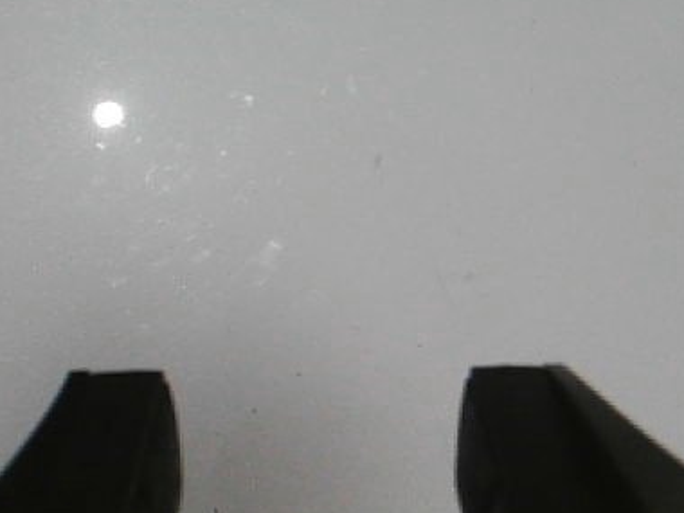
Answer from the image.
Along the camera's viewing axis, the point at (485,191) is 14.7in out.
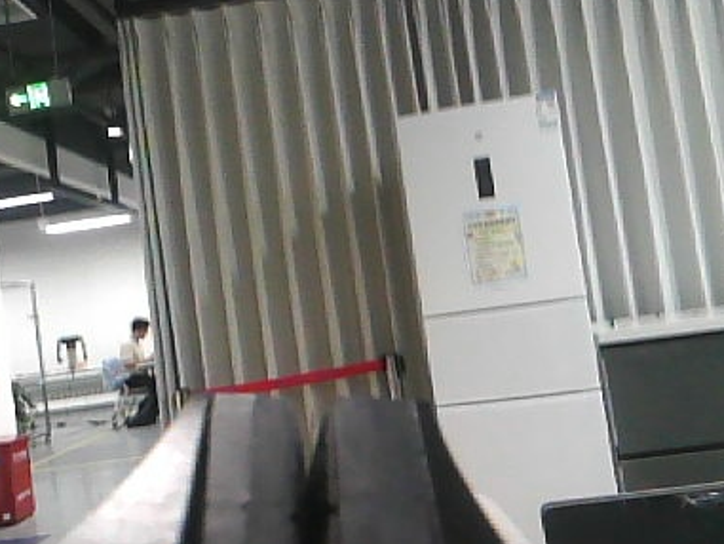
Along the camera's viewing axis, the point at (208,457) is 3.9in out.
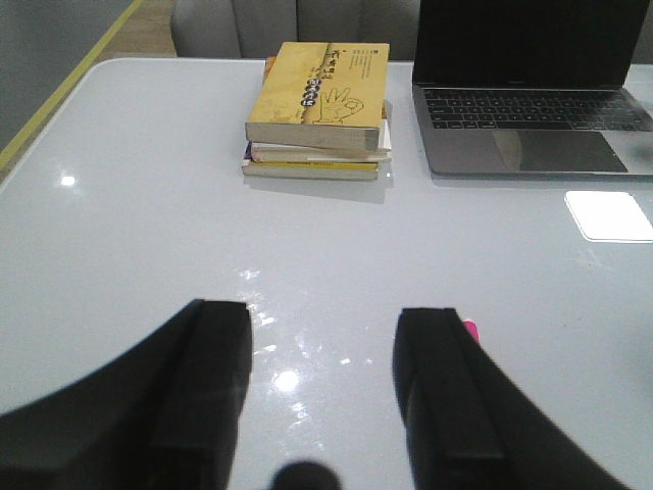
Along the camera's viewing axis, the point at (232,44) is 39.1in out.
